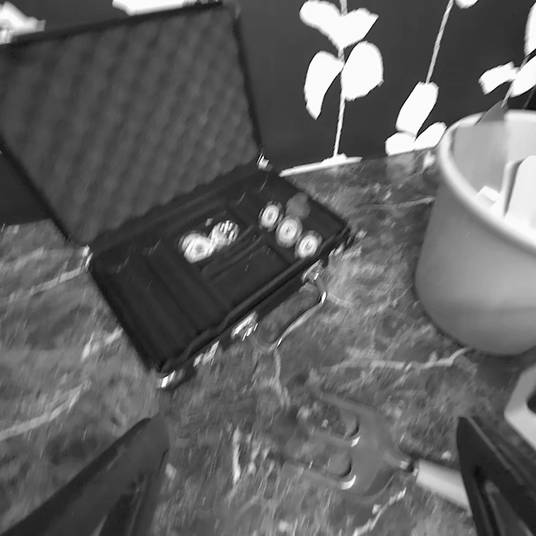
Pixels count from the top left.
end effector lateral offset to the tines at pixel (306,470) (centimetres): 0.3 to the left
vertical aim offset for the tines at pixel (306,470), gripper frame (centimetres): 18.7 down
